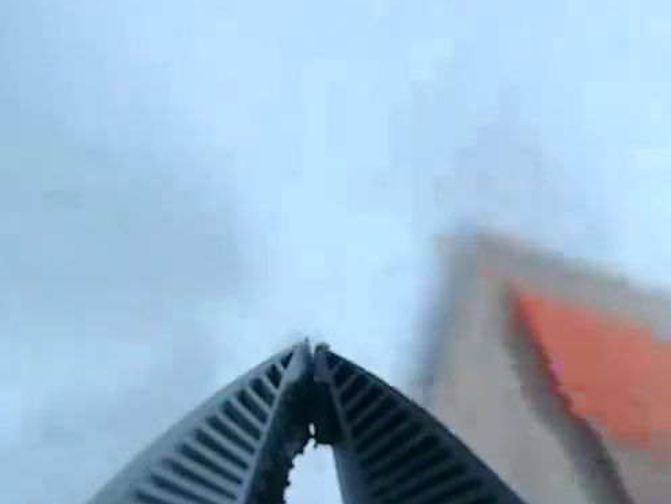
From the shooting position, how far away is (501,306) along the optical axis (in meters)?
0.156

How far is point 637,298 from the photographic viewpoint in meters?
0.159

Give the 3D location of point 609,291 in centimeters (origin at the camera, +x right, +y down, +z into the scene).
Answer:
(7.1, 1.0, 15.8)

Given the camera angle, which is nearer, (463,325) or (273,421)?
(273,421)

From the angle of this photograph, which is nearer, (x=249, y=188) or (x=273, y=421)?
(x=273, y=421)

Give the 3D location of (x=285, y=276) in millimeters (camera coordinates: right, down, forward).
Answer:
(-12, 6, 150)

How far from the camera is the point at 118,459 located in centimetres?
14.8

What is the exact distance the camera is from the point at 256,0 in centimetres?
14.6

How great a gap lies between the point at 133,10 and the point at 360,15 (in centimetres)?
5.3

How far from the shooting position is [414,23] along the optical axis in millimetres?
150

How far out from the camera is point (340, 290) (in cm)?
15.2

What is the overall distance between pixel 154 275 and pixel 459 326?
7.6cm

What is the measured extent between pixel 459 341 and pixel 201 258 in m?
0.067

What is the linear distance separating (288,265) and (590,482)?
9.6cm

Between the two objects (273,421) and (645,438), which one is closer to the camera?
(273,421)

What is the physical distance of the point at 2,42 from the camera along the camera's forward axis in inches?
5.54

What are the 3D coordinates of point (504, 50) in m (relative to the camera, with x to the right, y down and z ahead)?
(0.042, -0.050, 0.153)

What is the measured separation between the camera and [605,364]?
15.7 cm

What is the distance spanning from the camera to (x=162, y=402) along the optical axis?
0.486 feet

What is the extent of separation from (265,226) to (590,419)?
9.6cm

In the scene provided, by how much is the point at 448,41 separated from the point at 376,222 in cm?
4.8
